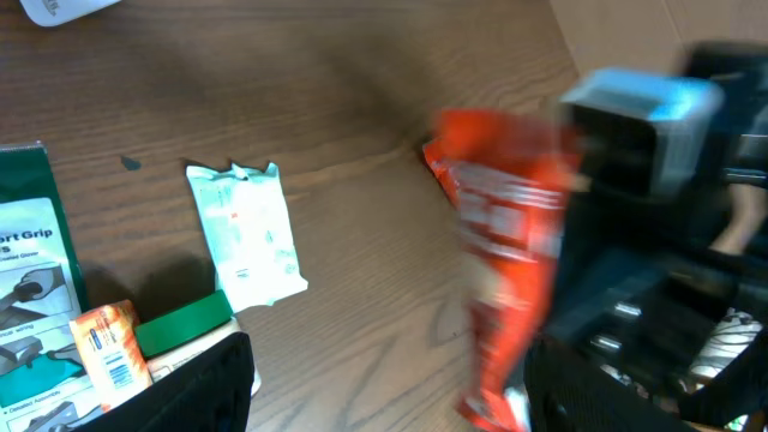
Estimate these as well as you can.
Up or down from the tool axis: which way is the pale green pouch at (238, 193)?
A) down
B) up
A)
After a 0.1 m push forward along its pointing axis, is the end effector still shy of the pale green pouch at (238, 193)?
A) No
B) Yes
B)
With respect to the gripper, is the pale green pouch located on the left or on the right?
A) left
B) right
A)
